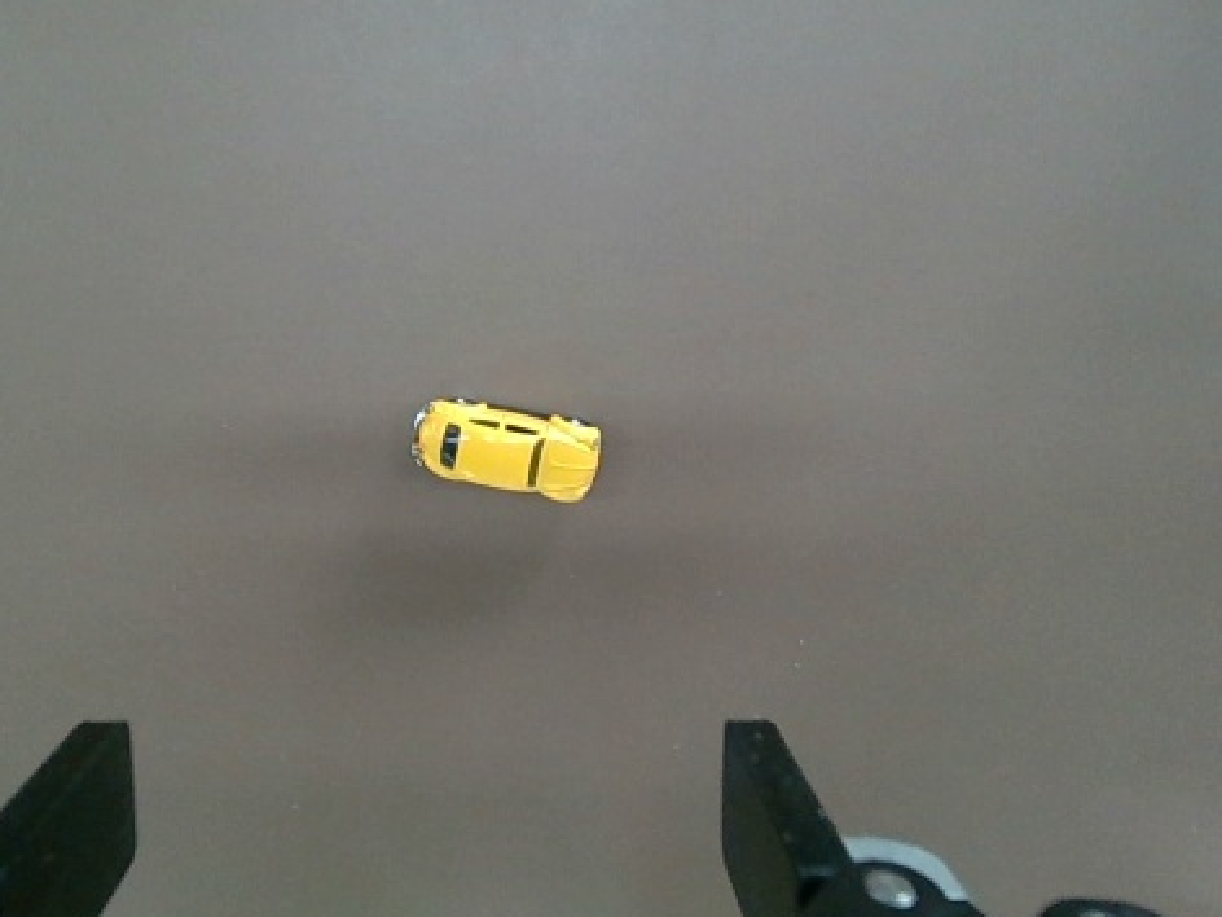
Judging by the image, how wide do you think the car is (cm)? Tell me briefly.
Close to 4.5 cm.

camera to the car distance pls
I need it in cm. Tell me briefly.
The car sits about 57.4 cm away.

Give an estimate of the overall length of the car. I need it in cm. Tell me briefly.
It comes to about 10.8 cm.

